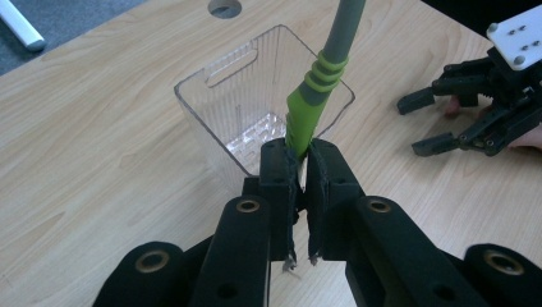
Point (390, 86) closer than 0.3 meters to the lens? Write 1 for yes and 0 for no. 0
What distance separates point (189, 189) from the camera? about 0.282 meters
